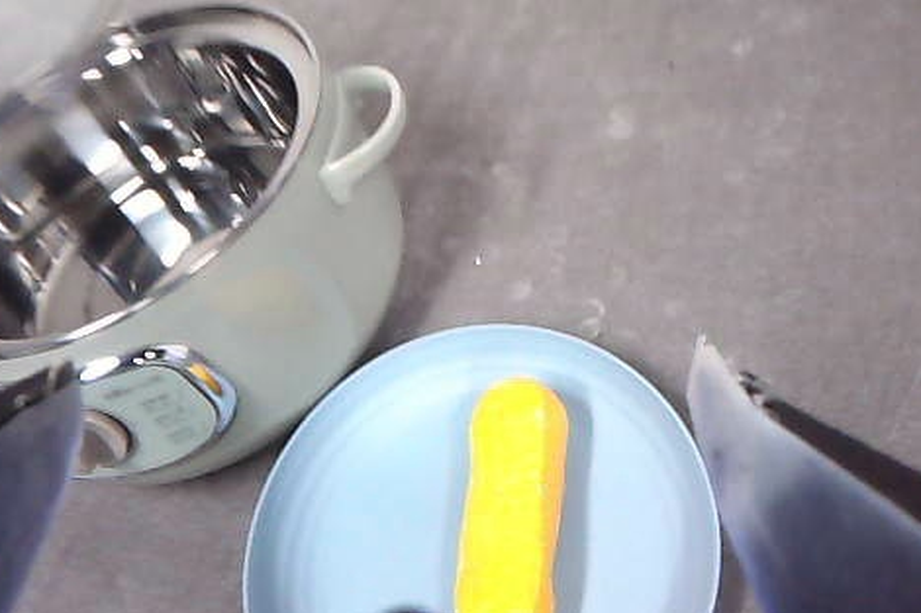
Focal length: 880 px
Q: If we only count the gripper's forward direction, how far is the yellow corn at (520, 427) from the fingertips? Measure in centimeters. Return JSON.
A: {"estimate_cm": 19.3}
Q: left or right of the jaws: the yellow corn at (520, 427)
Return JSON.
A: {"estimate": "right"}
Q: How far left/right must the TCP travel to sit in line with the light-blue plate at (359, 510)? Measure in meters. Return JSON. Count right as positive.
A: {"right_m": -0.015}
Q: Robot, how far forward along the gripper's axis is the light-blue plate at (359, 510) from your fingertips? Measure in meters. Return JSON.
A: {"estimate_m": 0.212}
